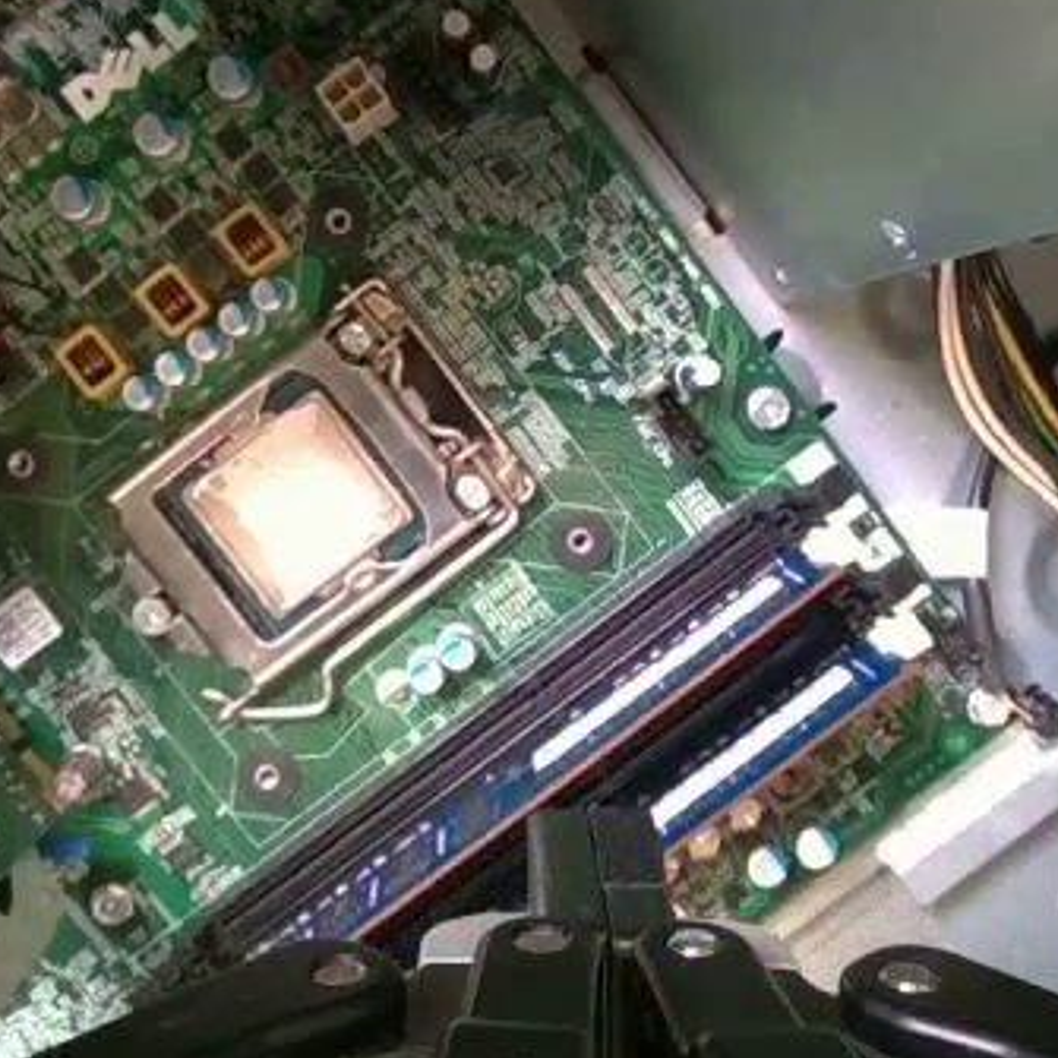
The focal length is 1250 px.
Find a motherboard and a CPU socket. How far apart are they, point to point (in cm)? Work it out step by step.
Motherboard: pixel (124, 510), depth: about 23.1 cm
CPU socket: pixel (314, 506), depth: about 23.1 cm
Offset across the image: about 3.5 cm
Depth offset = 23.1 - 23.1 = 0.0 cm
Distance = sqrt(offset across the image^2 + depth offset^2) = sqrt(3.5^2 + 0.0^2) = 3.5 cm
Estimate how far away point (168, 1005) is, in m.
0.10
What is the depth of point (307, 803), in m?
0.24
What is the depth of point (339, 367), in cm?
23.0
